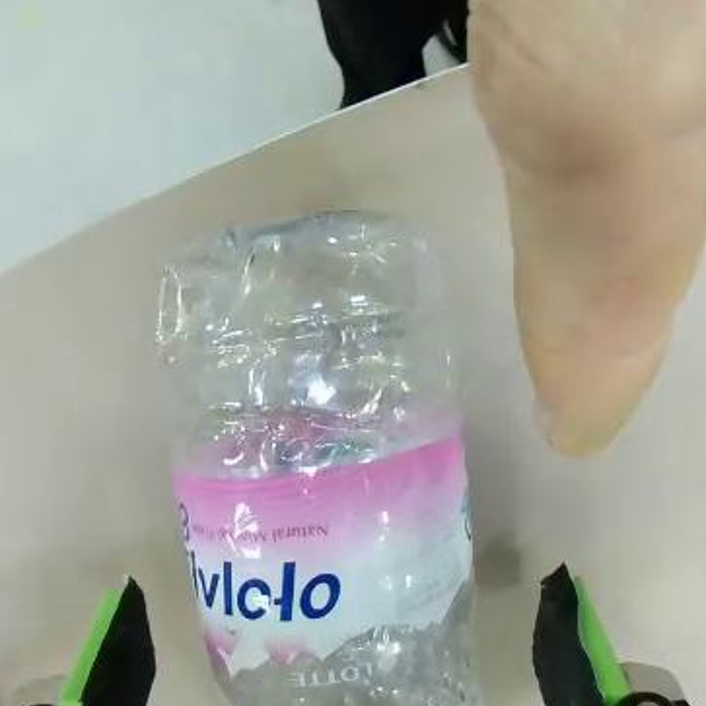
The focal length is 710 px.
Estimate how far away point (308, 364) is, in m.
0.100
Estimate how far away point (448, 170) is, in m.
0.141
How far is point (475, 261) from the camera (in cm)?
14.4
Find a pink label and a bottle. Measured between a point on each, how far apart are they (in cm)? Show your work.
Pink label: pixel (302, 559), depth ≈ 10.0 cm
Bottle: pixel (302, 329), depth ≈ 10.0 cm
Difference in the image plane ≈ 3.3 cm
Depth difference = 10.0 - 10.0 = 0.0 cm
Straight-line distance = sqrt(difference in the image plane^2 + depth difference^2) = sqrt(3.3^2 + 0.0^2) = 3.3 cm
